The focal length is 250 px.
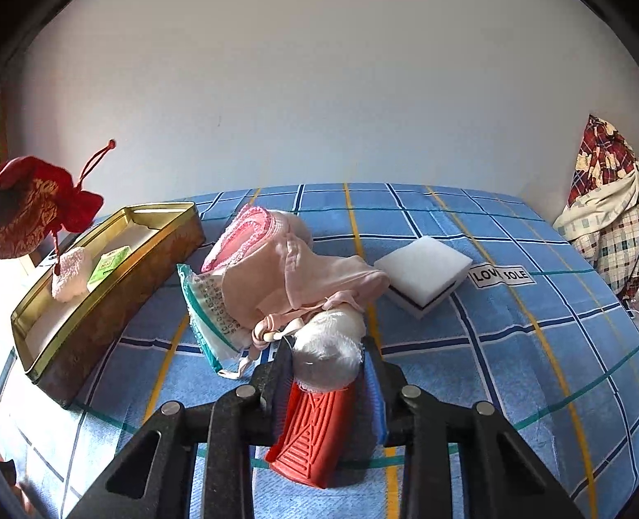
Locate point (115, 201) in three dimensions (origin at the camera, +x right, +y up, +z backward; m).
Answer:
(-0.500, 0.153, -0.458)

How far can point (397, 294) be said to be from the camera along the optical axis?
19.2cm

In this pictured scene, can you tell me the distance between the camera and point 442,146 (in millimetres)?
401

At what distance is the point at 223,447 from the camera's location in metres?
0.048

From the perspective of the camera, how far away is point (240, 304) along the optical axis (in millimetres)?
131

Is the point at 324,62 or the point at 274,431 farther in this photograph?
the point at 324,62

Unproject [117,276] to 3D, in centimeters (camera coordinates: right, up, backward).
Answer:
(-18.6, -1.1, -17.7)

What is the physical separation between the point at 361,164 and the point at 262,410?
43.8cm

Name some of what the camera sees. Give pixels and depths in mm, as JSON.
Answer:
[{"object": "plastic packet", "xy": [208, 311], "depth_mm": 125}, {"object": "white fluffy cuff", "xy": [329, 357], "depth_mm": 100}, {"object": "white sponge", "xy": [424, 267], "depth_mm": 197}, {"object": "blue checked sheet", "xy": [507, 347], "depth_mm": 148}]

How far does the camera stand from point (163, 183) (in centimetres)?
44.7

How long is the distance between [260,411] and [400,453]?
90mm

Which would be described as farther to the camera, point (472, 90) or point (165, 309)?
point (472, 90)

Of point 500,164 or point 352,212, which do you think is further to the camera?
point 500,164

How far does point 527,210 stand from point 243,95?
0.582 metres

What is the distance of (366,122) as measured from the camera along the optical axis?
38.9cm

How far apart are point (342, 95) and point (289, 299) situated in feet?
1.254

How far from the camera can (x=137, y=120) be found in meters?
0.360

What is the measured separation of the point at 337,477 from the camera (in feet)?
0.308
